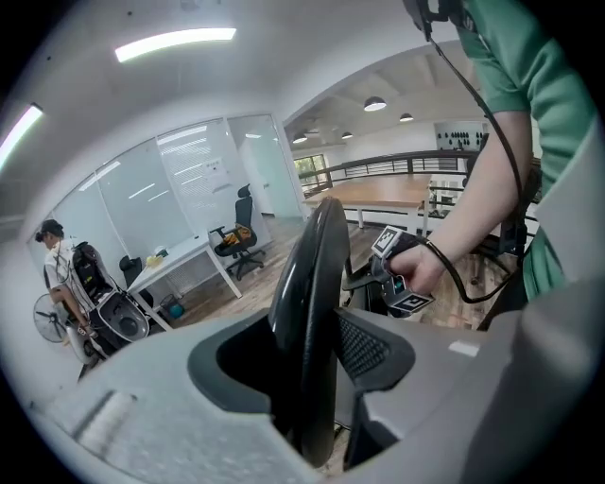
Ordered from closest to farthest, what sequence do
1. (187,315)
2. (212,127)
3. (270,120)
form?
(187,315)
(212,127)
(270,120)

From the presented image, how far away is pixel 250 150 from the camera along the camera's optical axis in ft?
8.61

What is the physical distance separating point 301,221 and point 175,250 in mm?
2510

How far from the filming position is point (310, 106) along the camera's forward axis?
1.96 meters

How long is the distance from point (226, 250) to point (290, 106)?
9.105 ft

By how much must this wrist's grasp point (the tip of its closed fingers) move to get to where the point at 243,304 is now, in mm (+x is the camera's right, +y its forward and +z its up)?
(-656, 1320, -693)

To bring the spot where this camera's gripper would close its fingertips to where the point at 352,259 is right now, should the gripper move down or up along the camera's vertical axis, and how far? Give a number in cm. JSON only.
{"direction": "down", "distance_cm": 19.8}

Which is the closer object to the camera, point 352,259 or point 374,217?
point 352,259

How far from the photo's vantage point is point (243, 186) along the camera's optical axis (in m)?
2.28

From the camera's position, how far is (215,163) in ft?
6.30

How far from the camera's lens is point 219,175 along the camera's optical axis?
200.4 cm

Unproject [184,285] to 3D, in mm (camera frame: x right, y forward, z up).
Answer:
(-1953, 1919, -790)

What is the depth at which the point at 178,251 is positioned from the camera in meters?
1.31

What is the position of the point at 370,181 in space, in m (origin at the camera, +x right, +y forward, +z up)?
(0.781, 1.473, 0.652)

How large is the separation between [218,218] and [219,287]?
1.08 meters

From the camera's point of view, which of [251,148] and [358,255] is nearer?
[358,255]

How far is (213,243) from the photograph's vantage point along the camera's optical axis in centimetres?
209.9

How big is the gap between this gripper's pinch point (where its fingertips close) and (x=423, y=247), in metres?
0.22

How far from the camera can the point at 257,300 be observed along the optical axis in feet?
4.73

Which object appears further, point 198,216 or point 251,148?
point 251,148

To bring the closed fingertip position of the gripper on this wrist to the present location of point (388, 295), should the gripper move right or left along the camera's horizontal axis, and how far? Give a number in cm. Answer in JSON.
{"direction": "right", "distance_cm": 14.9}

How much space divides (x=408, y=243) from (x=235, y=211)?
2.40 meters

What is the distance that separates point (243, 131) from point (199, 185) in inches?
52.53

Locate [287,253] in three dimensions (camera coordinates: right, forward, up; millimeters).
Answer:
(-213, 2156, -244)

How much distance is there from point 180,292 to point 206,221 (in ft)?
4.26

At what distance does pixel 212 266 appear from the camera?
2.20m

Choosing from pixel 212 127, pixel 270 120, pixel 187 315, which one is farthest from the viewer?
pixel 270 120
